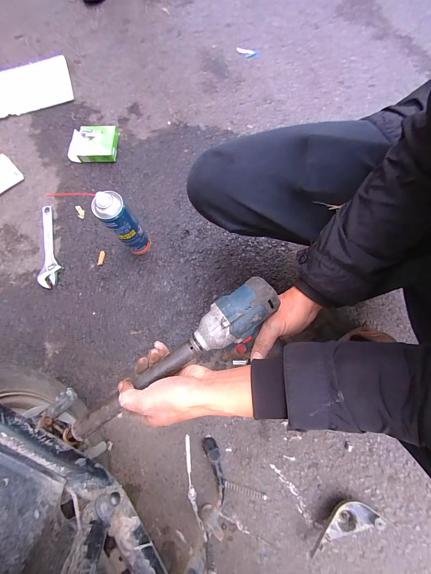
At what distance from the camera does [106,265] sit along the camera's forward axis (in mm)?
655

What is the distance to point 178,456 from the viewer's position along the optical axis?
0.549m

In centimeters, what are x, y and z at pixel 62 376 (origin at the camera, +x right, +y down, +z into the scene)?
(-37.8, 22.1, 59.4)

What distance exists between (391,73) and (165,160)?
0.793 metres

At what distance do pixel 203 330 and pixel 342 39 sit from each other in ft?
3.635

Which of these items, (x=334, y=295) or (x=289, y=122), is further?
(x=289, y=122)

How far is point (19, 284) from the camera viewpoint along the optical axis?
64.0cm

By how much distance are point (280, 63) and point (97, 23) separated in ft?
2.203

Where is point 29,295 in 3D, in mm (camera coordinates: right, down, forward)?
(-491, 24, 634)

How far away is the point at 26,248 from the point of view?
0.667 meters

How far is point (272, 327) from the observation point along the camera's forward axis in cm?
34.7

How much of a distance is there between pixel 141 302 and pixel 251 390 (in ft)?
1.404

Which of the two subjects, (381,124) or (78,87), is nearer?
(381,124)

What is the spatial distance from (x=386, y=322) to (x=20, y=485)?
0.733m

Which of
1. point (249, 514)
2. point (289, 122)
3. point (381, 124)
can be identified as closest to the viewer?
point (381, 124)

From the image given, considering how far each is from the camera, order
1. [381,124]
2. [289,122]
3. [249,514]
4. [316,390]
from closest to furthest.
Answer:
[316,390] → [381,124] → [249,514] → [289,122]

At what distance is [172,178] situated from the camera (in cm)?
71.7

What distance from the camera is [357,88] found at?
774mm

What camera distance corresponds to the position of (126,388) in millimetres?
302

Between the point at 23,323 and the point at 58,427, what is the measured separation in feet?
1.358

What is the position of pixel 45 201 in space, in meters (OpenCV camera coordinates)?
(-0.495, -0.250, 0.700)

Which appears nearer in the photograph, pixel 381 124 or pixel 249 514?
pixel 381 124

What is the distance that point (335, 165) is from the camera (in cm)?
32.8
